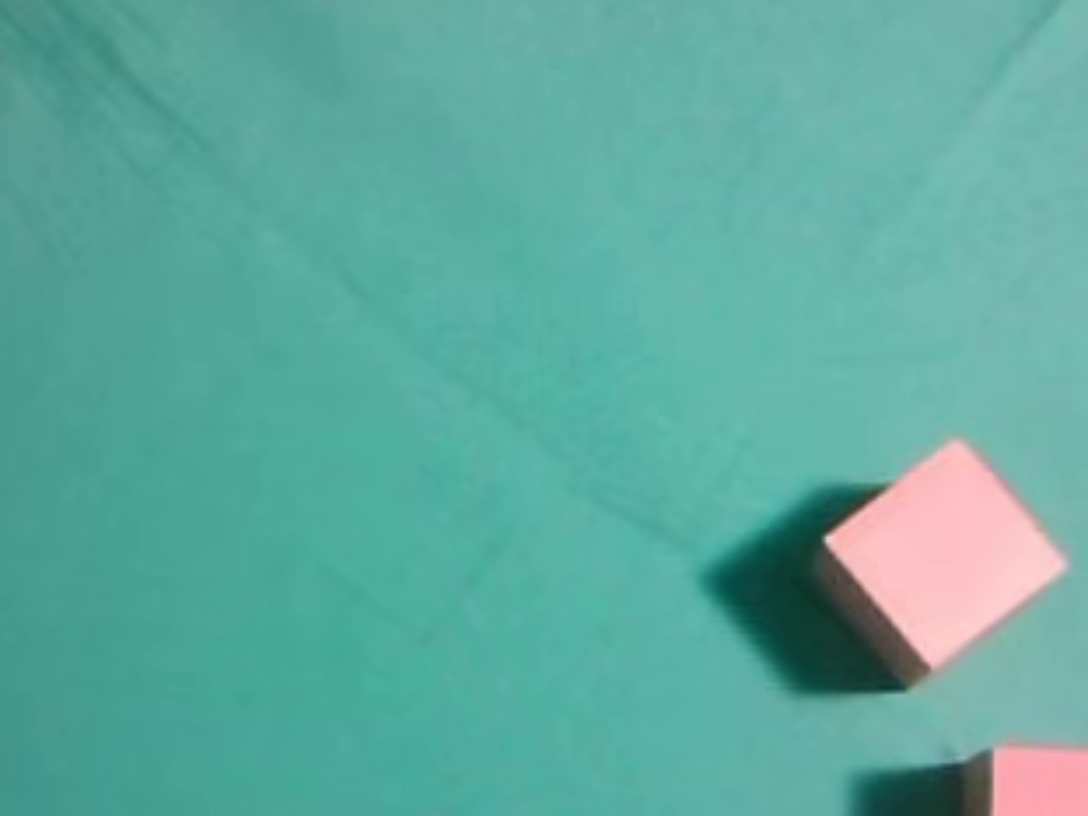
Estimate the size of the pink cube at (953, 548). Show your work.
Actual size ≈ 3.6 cm
Edges: (856, 624), (1016, 499)
Size in the image = sqrt((1016 - 856)^2 + (624 - 499)^2) = 203 px
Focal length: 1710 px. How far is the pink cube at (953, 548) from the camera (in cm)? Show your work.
Distance = focal length * actual size / size in the image = 1710 * 3.6 / 203 = 30.3 cm
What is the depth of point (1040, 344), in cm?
33.4
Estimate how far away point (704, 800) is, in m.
0.330
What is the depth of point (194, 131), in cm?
37.3
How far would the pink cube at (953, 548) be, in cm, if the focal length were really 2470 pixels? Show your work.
Distance = focal length * actual size / size in the image = 2470 * 3.6 / 203 = 43.8 cm
